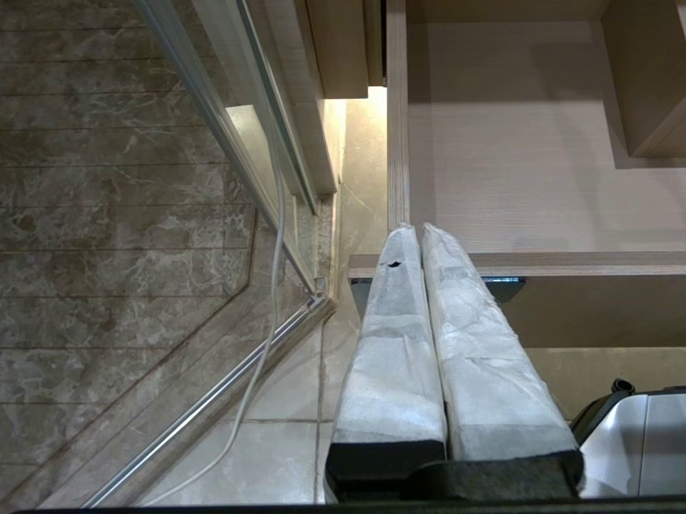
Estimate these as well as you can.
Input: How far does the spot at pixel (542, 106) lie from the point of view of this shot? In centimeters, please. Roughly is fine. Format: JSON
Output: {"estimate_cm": 50}
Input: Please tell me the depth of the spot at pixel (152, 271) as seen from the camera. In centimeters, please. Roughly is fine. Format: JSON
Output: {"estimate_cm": 70}
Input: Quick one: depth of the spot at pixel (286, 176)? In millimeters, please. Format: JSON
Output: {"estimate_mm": 541}
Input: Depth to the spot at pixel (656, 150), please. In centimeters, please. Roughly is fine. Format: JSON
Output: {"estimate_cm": 46}
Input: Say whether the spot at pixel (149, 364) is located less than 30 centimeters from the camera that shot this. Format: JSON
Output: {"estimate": false}
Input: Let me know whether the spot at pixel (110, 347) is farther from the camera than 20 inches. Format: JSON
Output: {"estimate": true}
